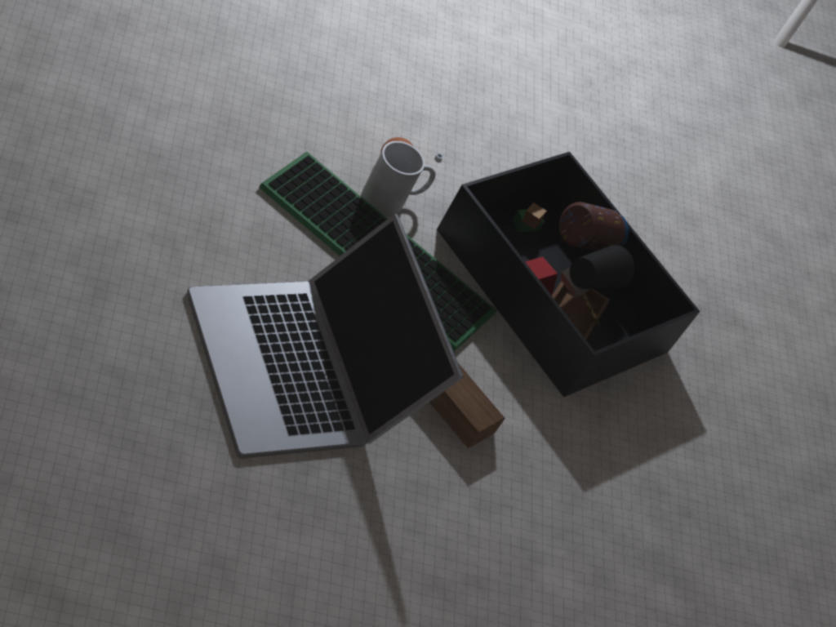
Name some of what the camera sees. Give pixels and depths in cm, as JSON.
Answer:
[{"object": "cup", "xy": [603, 269], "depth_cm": 275.9}, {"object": "laptop", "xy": [326, 350], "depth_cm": 262.5}]

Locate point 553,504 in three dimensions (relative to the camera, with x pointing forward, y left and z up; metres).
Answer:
(2.615, -0.213, -0.300)

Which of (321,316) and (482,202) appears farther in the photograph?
(482,202)

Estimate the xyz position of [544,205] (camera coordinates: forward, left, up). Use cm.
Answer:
(303.3, -23.0, 19.7)

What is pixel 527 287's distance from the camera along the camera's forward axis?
9.041 feet

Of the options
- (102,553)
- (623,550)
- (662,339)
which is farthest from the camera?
(662,339)

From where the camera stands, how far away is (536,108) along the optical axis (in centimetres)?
320.1

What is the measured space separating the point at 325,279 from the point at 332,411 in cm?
24.0

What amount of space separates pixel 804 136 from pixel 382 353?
1.31 m

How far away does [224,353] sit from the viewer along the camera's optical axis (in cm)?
255.1

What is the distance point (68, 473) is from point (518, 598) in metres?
0.69

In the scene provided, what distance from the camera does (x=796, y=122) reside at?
3.48m

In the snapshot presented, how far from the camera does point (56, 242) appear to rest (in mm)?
2582

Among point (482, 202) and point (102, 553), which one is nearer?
point (102, 553)

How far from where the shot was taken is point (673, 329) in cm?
282.1

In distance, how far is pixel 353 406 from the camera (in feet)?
8.45

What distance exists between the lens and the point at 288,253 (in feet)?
8.99

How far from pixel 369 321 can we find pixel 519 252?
0.44 metres
